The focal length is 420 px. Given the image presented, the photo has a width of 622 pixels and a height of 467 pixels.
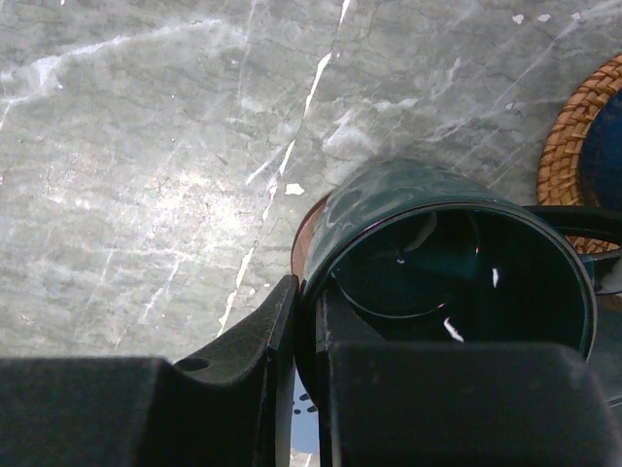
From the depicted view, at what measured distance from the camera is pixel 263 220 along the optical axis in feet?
0.692

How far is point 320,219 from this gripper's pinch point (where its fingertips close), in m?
0.053

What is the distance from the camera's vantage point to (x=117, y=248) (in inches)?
8.67

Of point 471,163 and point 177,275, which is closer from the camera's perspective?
point 471,163

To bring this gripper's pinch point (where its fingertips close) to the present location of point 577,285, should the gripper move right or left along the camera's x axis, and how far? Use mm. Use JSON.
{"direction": "right", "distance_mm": 78}

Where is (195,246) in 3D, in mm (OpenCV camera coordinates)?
(-59, 7, 218)

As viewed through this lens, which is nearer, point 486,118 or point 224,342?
point 224,342

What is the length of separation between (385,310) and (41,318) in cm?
19.0

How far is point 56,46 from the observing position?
0.185 metres

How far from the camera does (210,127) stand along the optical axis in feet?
0.641

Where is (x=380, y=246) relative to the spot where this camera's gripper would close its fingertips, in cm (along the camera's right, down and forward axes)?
(3.3, -1.2, 4.6)

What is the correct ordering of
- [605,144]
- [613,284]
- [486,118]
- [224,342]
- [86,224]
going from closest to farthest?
[224,342]
[613,284]
[605,144]
[486,118]
[86,224]

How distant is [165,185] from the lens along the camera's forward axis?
8.13 inches

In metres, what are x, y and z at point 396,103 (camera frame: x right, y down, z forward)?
(0.038, -0.058, 0.188)

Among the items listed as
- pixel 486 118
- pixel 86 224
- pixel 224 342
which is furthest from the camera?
pixel 86 224

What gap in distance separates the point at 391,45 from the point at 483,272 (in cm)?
10.5

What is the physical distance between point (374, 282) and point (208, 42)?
0.129 meters

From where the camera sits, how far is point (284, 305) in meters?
0.109

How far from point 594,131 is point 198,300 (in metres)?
0.206

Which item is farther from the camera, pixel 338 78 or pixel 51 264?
pixel 51 264

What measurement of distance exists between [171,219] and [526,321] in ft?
0.543

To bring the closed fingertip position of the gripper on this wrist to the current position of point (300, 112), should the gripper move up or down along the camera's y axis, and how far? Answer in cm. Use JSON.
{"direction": "up", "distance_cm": 7.3}

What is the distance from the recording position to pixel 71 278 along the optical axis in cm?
22.8

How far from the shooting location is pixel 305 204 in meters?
0.207

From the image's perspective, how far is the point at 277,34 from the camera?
0.180m

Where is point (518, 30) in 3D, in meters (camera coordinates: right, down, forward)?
(0.088, -0.086, 0.174)

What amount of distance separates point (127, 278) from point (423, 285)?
6.00 inches
